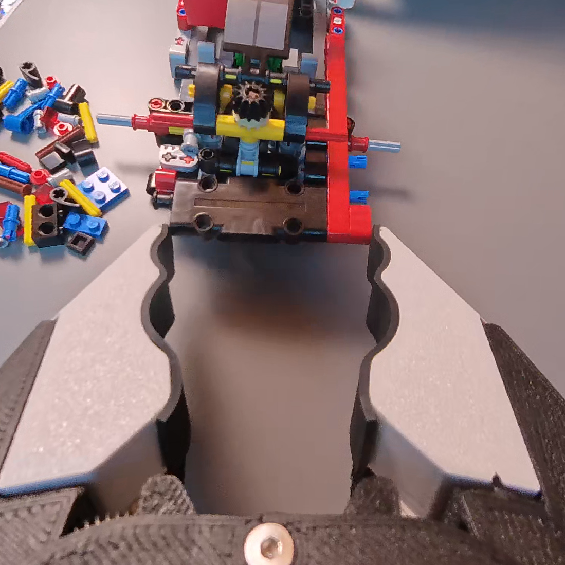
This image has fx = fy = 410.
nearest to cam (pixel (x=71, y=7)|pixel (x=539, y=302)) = pixel (x=539, y=302)
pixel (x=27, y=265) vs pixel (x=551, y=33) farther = pixel (x=551, y=33)
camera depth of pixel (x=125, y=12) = 22.8 cm
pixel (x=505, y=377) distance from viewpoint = 8.0 cm
